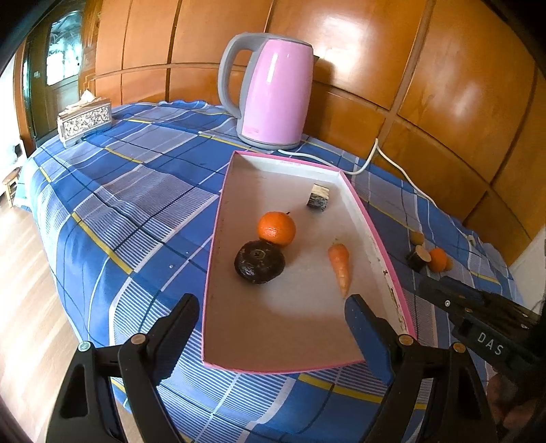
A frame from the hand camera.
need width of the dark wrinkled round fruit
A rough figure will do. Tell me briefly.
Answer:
I'd put it at 4 centimetres.
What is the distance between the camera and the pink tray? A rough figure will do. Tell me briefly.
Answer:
Around 17 centimetres.
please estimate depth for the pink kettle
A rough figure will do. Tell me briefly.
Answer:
It's roughly 35 centimetres from the lens.
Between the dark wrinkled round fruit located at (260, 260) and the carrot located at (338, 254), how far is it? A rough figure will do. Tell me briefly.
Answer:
Straight line: 9 centimetres.
